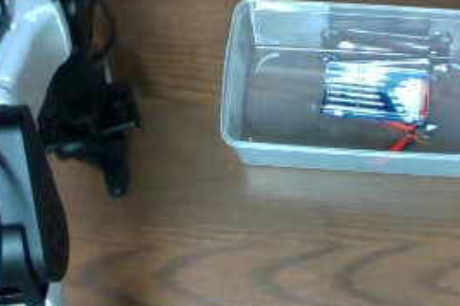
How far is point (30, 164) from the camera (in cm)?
50.5
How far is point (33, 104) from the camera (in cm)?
58.6
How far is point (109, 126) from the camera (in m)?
0.821
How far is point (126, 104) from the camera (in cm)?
83.5
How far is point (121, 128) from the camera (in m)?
0.819
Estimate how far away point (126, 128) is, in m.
0.818
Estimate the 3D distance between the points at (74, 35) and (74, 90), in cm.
7.9
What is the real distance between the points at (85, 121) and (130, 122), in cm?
4.7
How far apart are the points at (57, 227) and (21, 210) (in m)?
0.047
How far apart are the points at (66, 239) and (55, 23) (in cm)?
19.0
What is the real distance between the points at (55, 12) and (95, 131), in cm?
19.2
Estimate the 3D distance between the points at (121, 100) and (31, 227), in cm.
34.4
